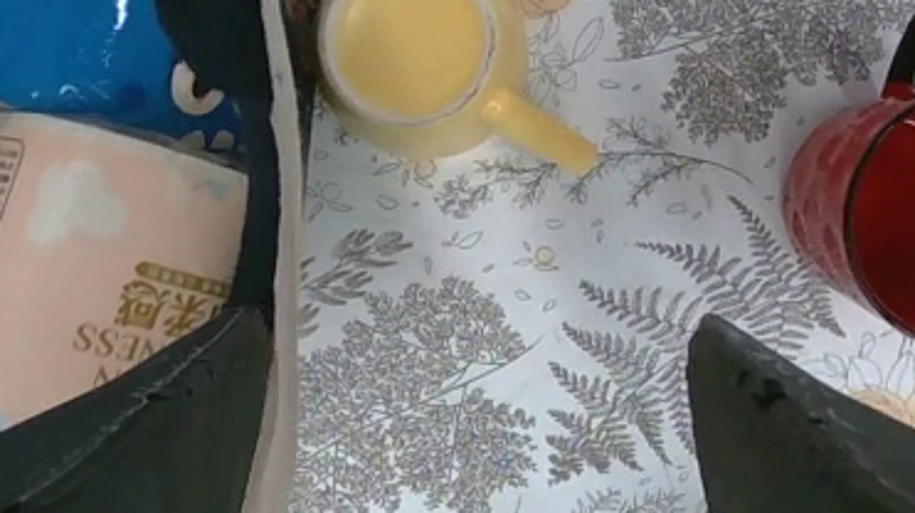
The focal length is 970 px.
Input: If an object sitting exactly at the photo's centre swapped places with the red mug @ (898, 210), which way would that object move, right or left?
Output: right
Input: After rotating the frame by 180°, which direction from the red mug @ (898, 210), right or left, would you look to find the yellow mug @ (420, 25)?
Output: right
